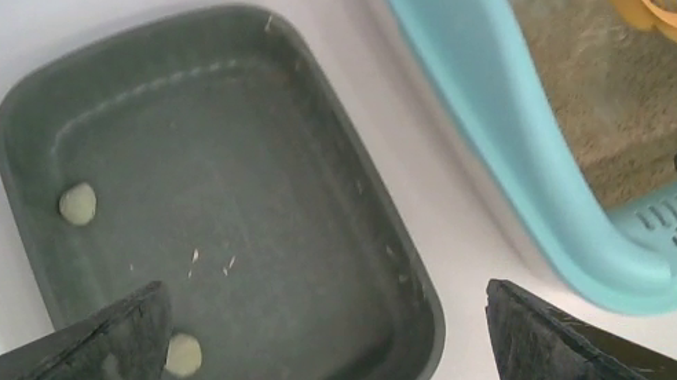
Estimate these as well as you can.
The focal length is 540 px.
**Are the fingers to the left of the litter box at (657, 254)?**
yes

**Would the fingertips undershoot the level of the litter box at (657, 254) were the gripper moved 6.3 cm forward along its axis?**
yes

